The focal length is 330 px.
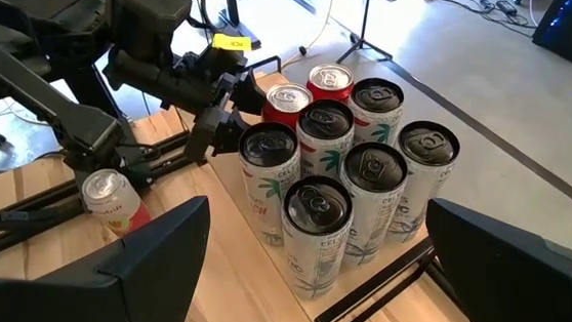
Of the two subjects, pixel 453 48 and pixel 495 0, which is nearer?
pixel 453 48

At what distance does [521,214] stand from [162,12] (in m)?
1.761

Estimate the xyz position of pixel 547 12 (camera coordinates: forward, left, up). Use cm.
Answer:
(223.5, -184.3, 104.2)

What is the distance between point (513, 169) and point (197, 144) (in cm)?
184.3

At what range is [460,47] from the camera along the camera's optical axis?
238.5 cm

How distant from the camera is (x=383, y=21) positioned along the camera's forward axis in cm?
265.6

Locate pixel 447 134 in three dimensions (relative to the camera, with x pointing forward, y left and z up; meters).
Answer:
(0.299, -0.148, 0.024)

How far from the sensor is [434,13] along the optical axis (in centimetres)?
271.0

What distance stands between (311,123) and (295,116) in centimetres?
6.2

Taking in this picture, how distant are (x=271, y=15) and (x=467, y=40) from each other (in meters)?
1.564

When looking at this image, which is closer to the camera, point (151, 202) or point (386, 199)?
point (386, 199)

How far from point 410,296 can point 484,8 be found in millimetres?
3068

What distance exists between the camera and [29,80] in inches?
18.49

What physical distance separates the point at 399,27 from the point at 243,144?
2684mm

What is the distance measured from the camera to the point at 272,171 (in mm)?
292

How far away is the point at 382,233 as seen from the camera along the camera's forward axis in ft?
1.080

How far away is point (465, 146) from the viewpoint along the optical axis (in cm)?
178.7

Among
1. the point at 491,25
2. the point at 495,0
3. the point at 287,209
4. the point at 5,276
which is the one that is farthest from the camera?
the point at 495,0

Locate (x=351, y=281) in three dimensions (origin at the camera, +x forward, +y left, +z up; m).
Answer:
(0.363, -0.071, -0.131)

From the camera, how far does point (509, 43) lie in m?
2.394

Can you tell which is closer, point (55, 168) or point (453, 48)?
point (55, 168)

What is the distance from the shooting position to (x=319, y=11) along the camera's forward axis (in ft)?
9.050

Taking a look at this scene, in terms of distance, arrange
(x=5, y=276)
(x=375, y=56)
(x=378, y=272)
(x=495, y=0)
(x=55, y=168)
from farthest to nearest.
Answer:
(x=495, y=0), (x=375, y=56), (x=55, y=168), (x=5, y=276), (x=378, y=272)
